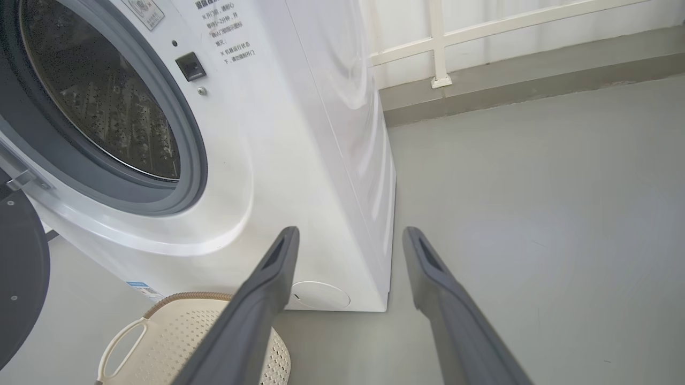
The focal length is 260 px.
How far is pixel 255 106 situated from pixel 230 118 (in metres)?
0.05

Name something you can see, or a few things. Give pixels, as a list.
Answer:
- washing machine door (16, 277)

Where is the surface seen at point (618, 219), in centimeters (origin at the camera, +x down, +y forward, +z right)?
(5.0, 44.8, 48.7)

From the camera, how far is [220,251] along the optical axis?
39.6 centimetres

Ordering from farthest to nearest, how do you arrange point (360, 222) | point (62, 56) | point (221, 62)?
1. point (62, 56)
2. point (360, 222)
3. point (221, 62)

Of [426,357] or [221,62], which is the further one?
[426,357]

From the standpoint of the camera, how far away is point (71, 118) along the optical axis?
1.353 feet

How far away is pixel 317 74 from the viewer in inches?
10.09

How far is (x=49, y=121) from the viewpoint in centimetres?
38.5

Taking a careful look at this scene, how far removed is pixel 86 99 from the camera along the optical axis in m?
0.48

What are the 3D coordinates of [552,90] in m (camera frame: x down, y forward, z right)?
(-0.308, 0.787, 0.638)

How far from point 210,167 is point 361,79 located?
26.6 centimetres

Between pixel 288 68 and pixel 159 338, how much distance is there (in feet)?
1.82

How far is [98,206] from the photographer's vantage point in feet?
1.38

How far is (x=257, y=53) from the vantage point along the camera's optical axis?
0.20 metres

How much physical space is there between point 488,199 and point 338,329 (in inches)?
16.43

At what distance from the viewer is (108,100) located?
531mm

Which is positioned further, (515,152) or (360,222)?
(515,152)
